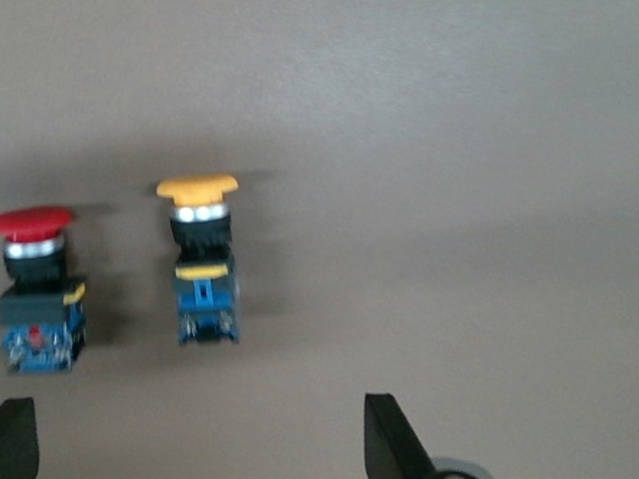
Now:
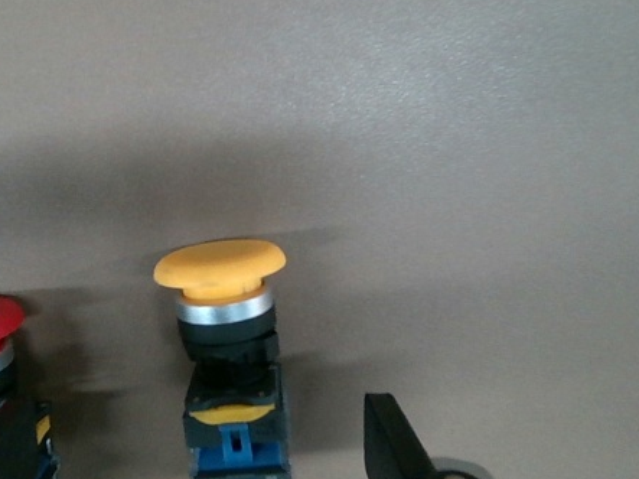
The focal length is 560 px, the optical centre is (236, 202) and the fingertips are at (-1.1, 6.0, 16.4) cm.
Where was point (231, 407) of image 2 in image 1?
[201, 269]
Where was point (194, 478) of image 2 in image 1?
[177, 313]
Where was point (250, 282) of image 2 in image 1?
[215, 194]
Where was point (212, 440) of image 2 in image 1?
[189, 290]
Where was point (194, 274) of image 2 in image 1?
[180, 189]
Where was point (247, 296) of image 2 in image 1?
[213, 203]
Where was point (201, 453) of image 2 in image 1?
[182, 298]
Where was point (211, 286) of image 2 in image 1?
[191, 195]
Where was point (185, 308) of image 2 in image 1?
[174, 210]
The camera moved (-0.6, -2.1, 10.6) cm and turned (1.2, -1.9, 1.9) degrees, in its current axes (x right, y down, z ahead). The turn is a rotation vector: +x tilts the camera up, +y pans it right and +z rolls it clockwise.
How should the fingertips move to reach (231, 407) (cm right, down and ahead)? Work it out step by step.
Match in image 1: (201, 269)
Lens distortion: small
Corrected for the turn = (201, 269) rotated by (-1.2, 1.9, -1.9) degrees = (222, 282)
Disparity in y = 282 - 407 = -125 px
Pixels from centre = 282 - 202 = 80 px
Depth = (focal length · move down - pixels from centre · move ahead) / disparity = (560 · (-2.1) - 80 · 10.6) / (-125) = (-1176 - 848) / (-125) = -2024 / (-125) = 16.2 cm
Right of the camera = (x - centre x) · depth / focal length = (231 - 236) · 16.2 / 560 = -0.1 cm
Down from the camera = (y - centre y) · depth / focal length = (407 - 202) · 16.2 / 560 = 5.9 cm
Offset = (right, down, depth) - fingertips = (-0.1, 5.9, 16.2) - (-1.1, 6.0, 16.4) = (1.0, -0.1, -0.2) cm
Between the fingers? yes
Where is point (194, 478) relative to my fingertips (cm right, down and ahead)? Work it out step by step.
Match in image 1: (177, 313)
Lens distortion: small
Corrected for the turn = (177, 313) rotated by (-1.2, 1.9, -1.9) degrees = (199, 327)
Disparity in y = 327 - 478 = -151 px
Pixels from centre = 327 - 202 = 125 px
Depth = (focal length · move down - pixels from centre · move ahead) / disparity = (560 · (-2.1) - 125 · 10.6) / (-151) = (-1176 - 1325) / (-151) = -2501 / (-151) = 16.6 cm
Right of the camera = (x - centre x) · depth / focal length = (194 - 236) · 16.6 / 560 = -1.2 cm
Down from the camera = (y - centre y) · depth / focal length = (478 - 202) · 16.6 / 560 = 8.2 cm
Offset = (right, down, depth) - fingertips = (-1.2, 8.2, 16.6) - (-1.1, 6.0, 16.4) = (-0.1, 2.2, 0.2) cm
Between the fingers? no
